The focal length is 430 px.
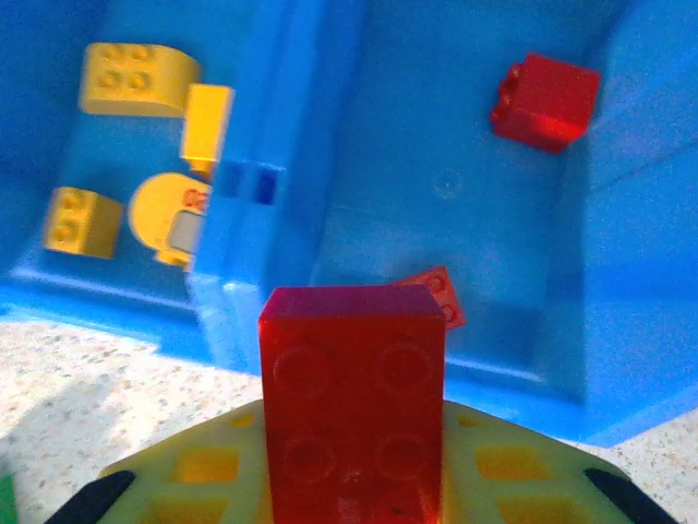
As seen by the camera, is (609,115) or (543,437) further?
(609,115)

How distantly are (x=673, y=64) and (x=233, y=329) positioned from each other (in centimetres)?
19.4

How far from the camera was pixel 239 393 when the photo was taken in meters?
0.231

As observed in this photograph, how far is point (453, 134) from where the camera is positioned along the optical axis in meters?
0.239

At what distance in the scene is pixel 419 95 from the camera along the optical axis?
0.791 ft

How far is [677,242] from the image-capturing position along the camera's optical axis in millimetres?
144

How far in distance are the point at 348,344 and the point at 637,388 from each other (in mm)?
131

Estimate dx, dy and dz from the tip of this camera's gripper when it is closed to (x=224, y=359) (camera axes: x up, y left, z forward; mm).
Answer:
(-2, 51, 73)

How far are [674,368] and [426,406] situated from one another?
4.30 inches

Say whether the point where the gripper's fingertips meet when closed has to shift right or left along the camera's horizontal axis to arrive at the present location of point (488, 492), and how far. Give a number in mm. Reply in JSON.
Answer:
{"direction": "right", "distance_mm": 17}

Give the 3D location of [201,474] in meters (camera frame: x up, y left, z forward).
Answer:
(-0.032, 0.023, 0.065)

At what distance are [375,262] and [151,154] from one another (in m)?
0.140

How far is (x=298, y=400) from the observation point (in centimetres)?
7.0

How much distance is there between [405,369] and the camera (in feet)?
0.228

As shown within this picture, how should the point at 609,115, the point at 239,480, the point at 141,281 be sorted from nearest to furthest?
the point at 239,480, the point at 609,115, the point at 141,281

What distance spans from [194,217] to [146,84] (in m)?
0.083

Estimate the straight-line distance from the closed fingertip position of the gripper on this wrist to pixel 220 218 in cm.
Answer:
7.1

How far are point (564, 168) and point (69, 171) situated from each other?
27.7 centimetres

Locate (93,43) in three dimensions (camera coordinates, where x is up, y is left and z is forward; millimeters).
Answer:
(129, 148, 243)

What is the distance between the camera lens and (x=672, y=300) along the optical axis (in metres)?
0.140

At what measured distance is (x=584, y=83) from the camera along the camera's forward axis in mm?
210

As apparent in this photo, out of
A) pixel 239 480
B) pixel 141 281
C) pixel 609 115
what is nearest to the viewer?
pixel 239 480

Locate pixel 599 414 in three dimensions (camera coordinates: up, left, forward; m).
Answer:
(-0.058, -0.097, 0.165)

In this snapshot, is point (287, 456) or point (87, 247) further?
point (87, 247)

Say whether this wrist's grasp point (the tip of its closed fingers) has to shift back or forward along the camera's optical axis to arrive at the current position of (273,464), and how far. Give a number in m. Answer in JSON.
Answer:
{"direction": "back", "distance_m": 0.028}

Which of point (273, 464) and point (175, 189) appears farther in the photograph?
point (175, 189)

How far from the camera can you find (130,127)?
9.47 inches
